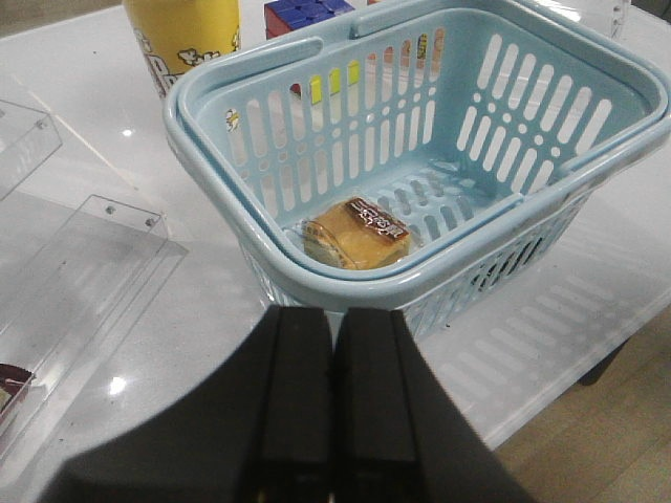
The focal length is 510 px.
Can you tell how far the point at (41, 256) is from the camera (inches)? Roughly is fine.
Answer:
19 in.
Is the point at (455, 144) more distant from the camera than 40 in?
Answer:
Nope.
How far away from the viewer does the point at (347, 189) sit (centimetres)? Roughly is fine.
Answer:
52 cm.
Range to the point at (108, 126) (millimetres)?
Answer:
616 mm.
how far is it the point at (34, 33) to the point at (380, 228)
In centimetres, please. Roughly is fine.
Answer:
63 cm.
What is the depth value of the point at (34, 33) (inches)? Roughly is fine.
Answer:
29 in.
